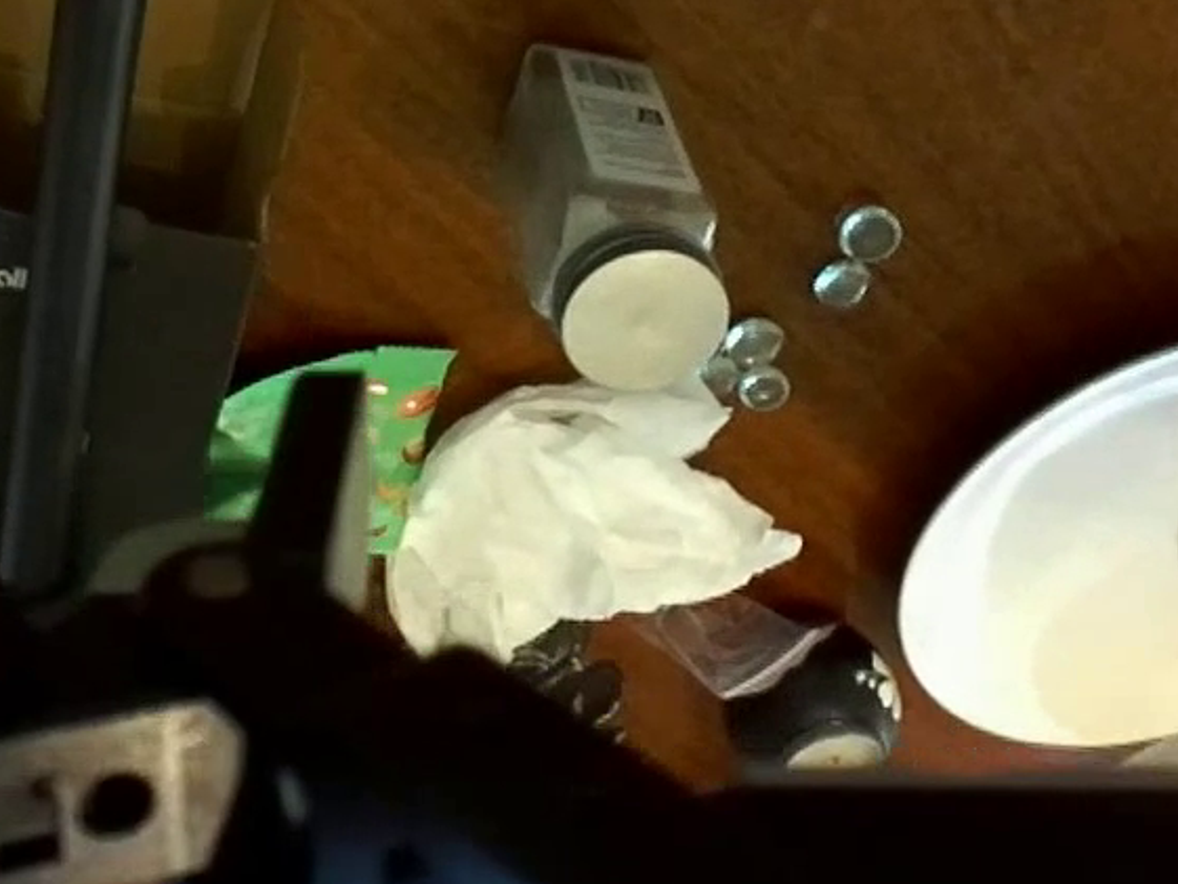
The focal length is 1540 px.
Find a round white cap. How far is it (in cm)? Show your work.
Location: (645, 316)
Opposite edges: (566, 348), (725, 294)
Size in pixels = √((725 - 566)² + (348 - 294)²) = 168 px
True size ≈ 4.1 cm
Depth = focal length · true size / size in pixels = 1540 · 4.1 / 168 = 37.6 cm
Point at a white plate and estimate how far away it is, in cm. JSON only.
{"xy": [1074, 645], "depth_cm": 61.7}
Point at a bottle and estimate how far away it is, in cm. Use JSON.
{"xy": [607, 194], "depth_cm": 38.7}
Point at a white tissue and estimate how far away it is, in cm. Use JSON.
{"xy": [570, 525], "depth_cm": 53.2}
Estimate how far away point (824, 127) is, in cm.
48.1
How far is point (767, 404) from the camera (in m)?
0.542
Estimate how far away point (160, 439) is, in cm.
43.5
